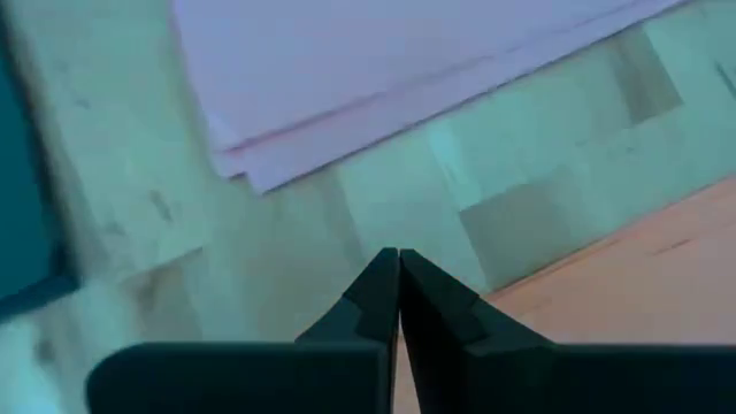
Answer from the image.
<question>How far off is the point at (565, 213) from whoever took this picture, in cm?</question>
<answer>Roughly 13 centimeters</answer>
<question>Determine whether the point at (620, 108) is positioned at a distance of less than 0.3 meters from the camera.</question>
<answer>Yes</answer>
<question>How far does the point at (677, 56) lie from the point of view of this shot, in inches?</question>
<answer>Roughly 5 inches</answer>
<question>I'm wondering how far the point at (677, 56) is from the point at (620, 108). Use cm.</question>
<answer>Roughly 3 centimeters</answer>
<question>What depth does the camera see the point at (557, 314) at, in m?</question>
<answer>Roughly 0.14 meters</answer>
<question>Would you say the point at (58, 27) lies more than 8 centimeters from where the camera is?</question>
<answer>Yes</answer>
